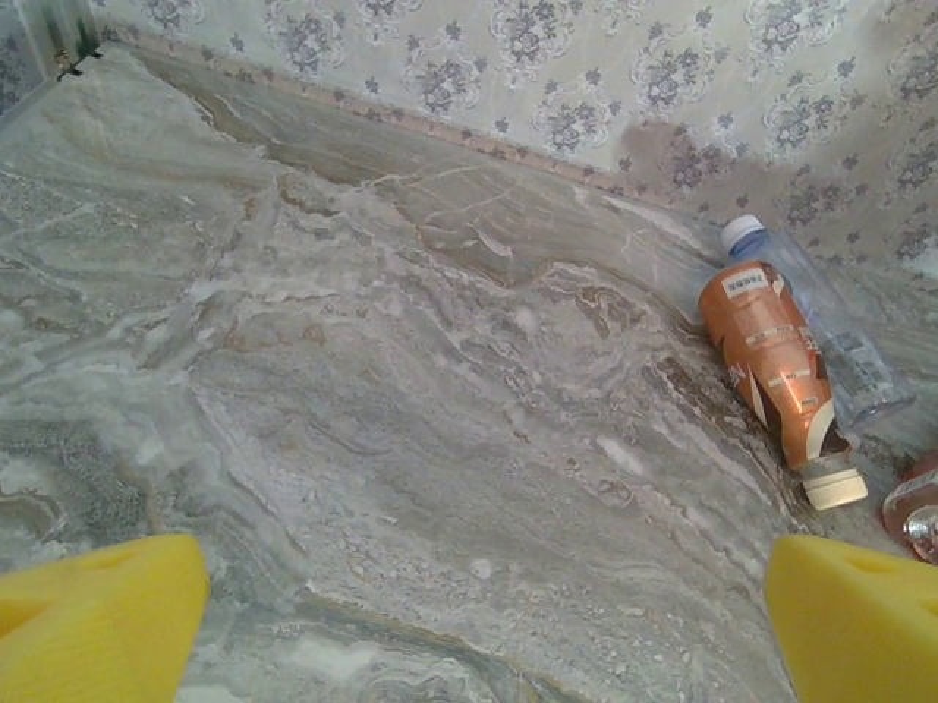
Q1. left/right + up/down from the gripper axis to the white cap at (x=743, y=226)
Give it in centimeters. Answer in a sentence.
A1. Go 20.8 centimetres right and 3.4 centimetres down.

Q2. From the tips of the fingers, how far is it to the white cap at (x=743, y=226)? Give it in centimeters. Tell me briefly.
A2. About 44.3 centimetres straight-line.

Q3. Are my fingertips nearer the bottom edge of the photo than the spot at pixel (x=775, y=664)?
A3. No.

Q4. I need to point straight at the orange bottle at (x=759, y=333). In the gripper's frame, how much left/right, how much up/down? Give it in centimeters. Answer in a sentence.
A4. Shift 18.0 centimetres right and 7.7 centimetres down.

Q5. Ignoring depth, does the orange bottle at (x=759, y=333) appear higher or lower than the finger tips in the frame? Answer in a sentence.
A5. The orange bottle at (x=759, y=333) is higher in the frame.

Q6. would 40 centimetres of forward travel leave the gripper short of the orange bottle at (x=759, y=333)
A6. no

